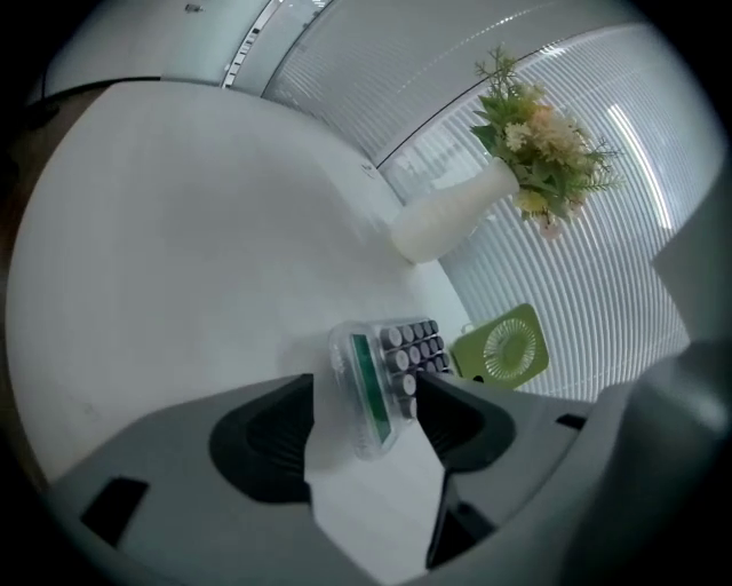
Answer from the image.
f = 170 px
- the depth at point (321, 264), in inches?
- 6.3 in
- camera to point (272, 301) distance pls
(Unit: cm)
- 11.3 cm
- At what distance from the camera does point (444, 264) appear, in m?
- 0.436 m
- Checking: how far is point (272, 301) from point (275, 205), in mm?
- 102 mm
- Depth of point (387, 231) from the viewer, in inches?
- 11.4 in
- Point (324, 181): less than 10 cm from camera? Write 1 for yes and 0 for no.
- 0
